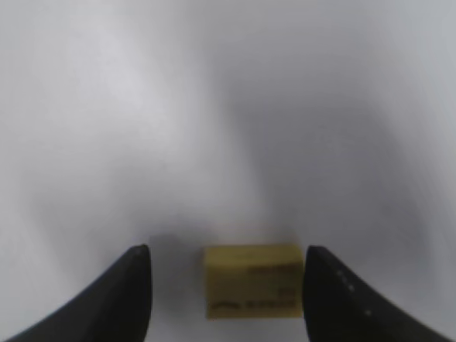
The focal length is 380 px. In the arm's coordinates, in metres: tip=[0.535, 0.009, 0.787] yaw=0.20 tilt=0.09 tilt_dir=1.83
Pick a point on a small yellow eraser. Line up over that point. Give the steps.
Small yellow eraser: at (251, 281)
Where the gripper would land: (227, 277)
Gap right in the image ≈ 0.008 m
Gap up in the image ≈ -0.002 m
Image right, in the arm's axes = (cos(yaw), sin(yaw)) = (cos(0.20), sin(0.20)) = (0.980, 0.199)
Image up, in the arm's axes = (-sin(yaw), cos(yaw)) = (-0.199, 0.980)
Move = gap right × image right + gap up × image up = 0.008 × (0.980, 0.199) + (-0.002) × (-0.199, 0.980) = (0.008, 0.000) m
New position = tip + move = (0.535, 0.009) + (0.008, 0.000) = (0.543, 0.009) m
Distance to move = √(0.008² + 0.000²) = 0.008 m
Lined up before moving (within 0.02 m)? 0.008 < 0.02, so yes
